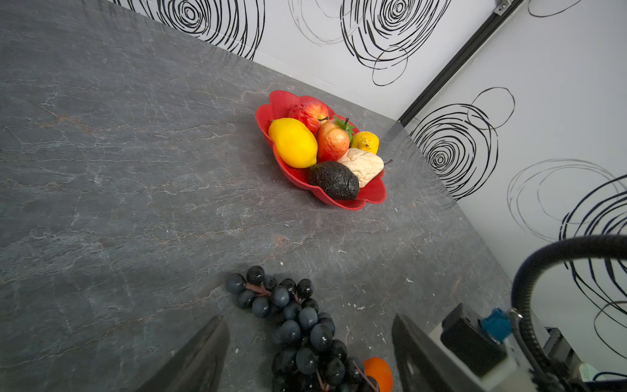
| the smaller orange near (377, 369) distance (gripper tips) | 18.2 centimeters |
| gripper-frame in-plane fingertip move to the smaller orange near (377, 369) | right: 6.9 centimeters and down: 15.6 centimeters |
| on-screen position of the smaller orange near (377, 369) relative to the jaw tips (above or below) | below |
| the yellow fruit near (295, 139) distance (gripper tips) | 26.9 centimeters |
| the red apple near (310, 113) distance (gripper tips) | 32.3 centimeters |
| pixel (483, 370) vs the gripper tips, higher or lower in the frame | lower |
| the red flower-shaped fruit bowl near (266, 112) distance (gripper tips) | 31.4 centimeters |
